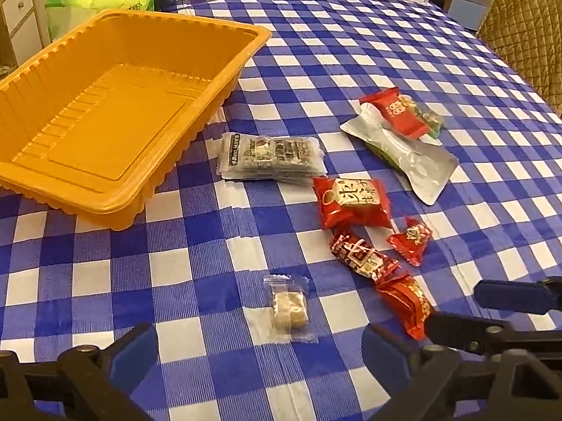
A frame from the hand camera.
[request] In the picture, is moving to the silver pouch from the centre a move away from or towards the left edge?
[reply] away from
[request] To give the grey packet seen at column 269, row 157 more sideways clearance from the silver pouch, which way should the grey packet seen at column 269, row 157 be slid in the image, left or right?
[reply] left
